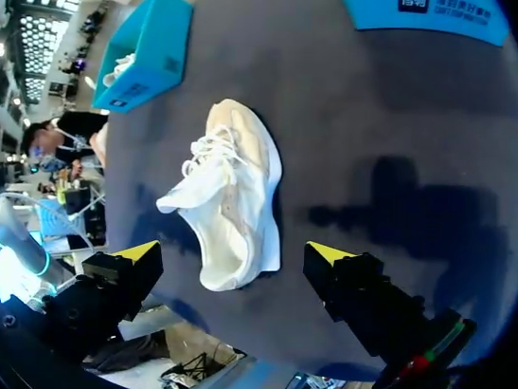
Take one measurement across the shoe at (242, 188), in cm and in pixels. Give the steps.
Real size: about 15.6 cm
Opposite edges: (186, 221), (280, 167)
Apparent size = sqrt((280 - 186)^2 + (221 - 167)^2) = 108 px
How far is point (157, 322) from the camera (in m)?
1.169
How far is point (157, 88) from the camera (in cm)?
47.3
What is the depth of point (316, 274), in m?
0.089
